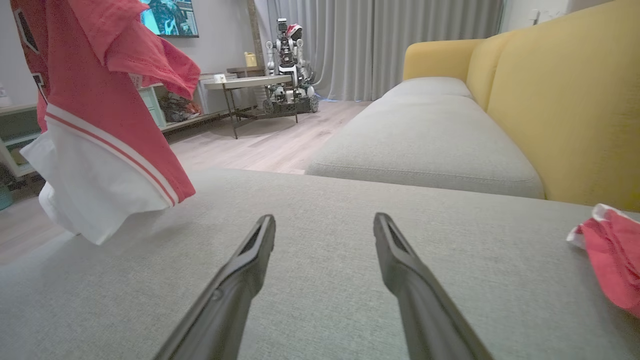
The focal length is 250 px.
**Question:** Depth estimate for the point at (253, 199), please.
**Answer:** 39.4 cm

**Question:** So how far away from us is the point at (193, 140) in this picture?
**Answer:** 221.3 cm

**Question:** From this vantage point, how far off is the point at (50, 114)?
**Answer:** 25.1 cm

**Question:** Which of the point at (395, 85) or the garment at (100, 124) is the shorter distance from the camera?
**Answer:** The garment at (100, 124)

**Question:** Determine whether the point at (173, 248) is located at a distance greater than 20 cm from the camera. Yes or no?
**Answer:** Yes

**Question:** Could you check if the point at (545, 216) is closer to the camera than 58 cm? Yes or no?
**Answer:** Yes

